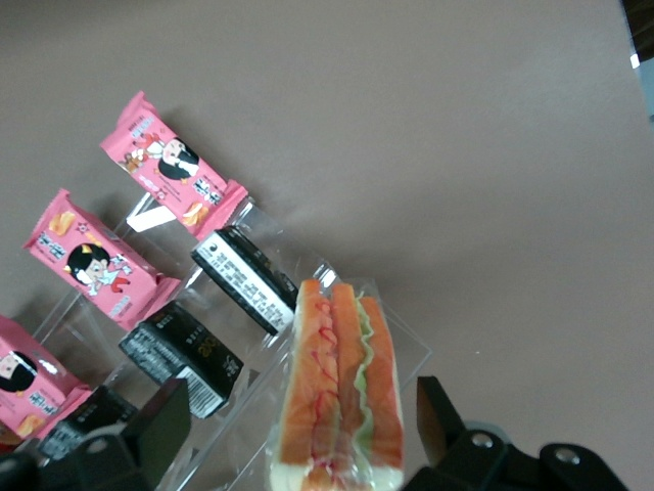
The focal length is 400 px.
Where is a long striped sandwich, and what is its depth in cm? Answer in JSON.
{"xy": [341, 432], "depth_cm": 14.9}
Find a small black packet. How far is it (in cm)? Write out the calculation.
Pixel: (169, 345)
Edges: (144, 321), (227, 397)
Apparent size = sqrt((227 - 144)^2 + (397 - 321)^2) = 113 px
Actual size ≈ 7.0 cm
Depth = focal length * actual size / apparent size = 400 * 7.0 / 113 = 24.8 cm
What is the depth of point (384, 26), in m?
0.377
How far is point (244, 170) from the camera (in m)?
0.375
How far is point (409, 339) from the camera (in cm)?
39.7
